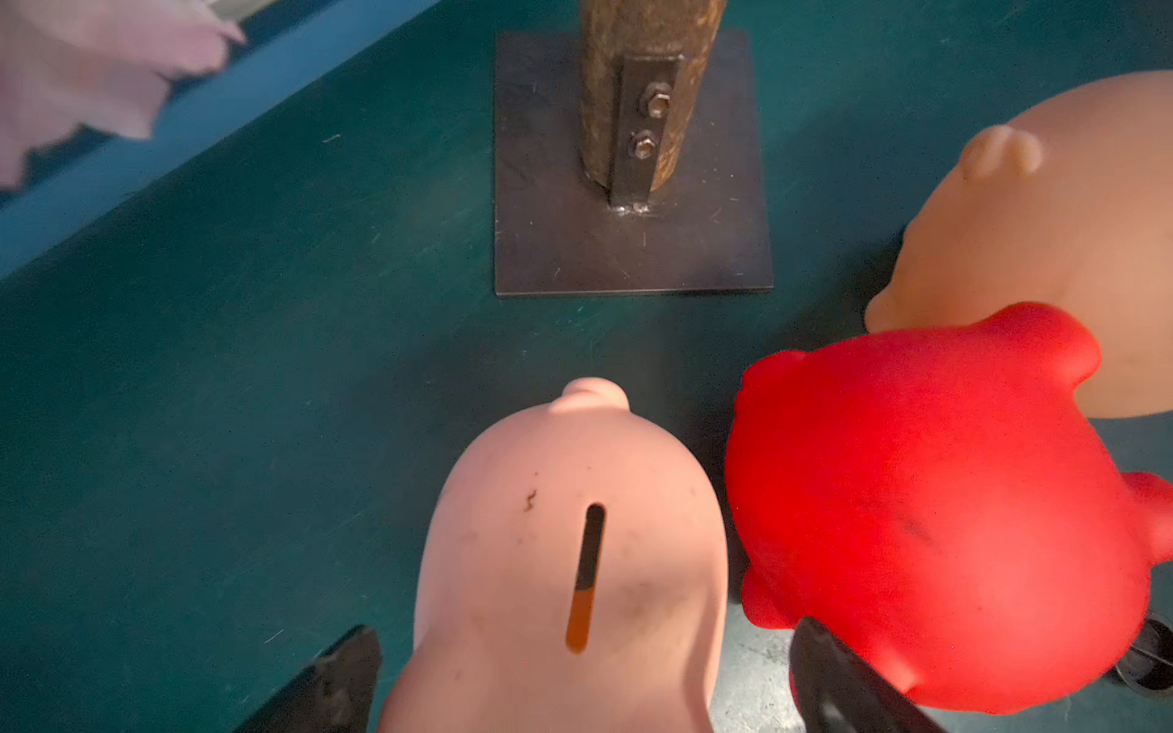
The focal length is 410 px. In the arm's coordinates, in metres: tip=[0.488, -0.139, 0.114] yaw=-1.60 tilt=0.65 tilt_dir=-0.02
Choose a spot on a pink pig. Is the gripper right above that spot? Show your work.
Pink pig: pixel (507, 570)
Spot straight below the gripper: (582, 532)
Error right in the picture ≈ -0.017 m
Error up in the picture ≈ 0.008 m, ignoring height (the point only appears below the landing spot because of the viewpoint)
Picture right, in the arm's axes = (cos(yaw), sin(yaw)) = (cos(-1.60), sin(-1.60)) = (-0.029, -1.000)
Picture up, in the arm's axes = (-sin(yaw), cos(yaw)) = (1.000, -0.029)
Move = error right × picture right + error up × picture up = -0.017 × (-0.029, -1.000) + 0.008 × (1.000, -0.029) = (0.008, 0.017) m
New position = tip + move = (0.488, -0.139) + (0.008, 0.017) = (0.496, -0.122) m
Length of the move = √(0.008² + 0.017²) = 0.019 m
Lined up (within 0.02 m)? 0.019 < 0.02, so yes
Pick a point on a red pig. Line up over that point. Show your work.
Red pig: pixel (919, 508)
Spot straight below the gripper: (582, 532)
Error right in the picture ≈ 0.089 m
Error up in the picture ≈ 0.021 m
Picture right, in the arm's axes = (cos(yaw), sin(yaw)) = (cos(-1.60), sin(-1.60)) = (-0.029, -1.000)
Picture up, in the arm's axes = (-sin(yaw), cos(yaw)) = (1.000, -0.029)
Move = error right × picture right + error up × picture up = 0.089 × (-0.029, -1.000) + 0.021 × (1.000, -0.029) = (0.018, -0.090) m
New position = tip + move = (0.488, -0.139) + (0.018, -0.090) = (0.506, -0.229) m
Length of the move = √(0.018² + (-0.090)²) = 0.092 m
Already lined up (within 0.02 m)? 0.092 ≥ 0.02, so no
